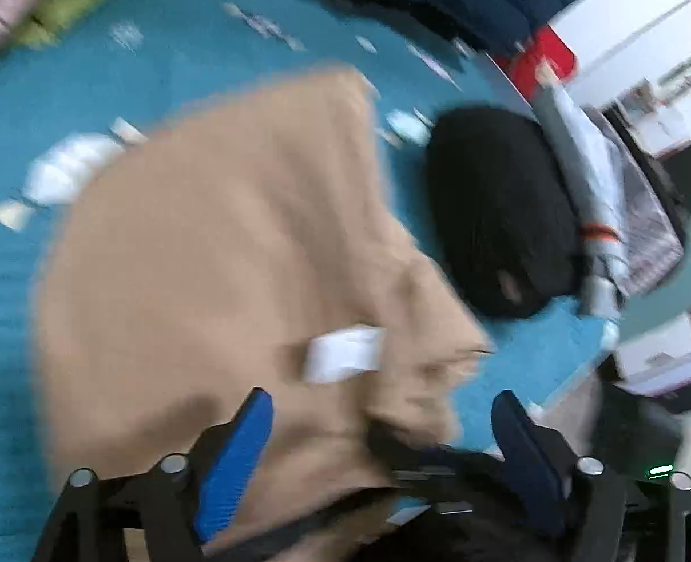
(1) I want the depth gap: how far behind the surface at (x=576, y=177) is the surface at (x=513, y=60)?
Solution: about 78.8 centimeters
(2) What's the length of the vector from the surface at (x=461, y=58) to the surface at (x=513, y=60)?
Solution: about 31.2 centimeters
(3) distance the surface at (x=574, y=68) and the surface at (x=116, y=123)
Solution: about 167.4 centimeters
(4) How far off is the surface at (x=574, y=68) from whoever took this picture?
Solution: about 110.6 centimeters
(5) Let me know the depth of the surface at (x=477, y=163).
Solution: about 36.9 centimeters
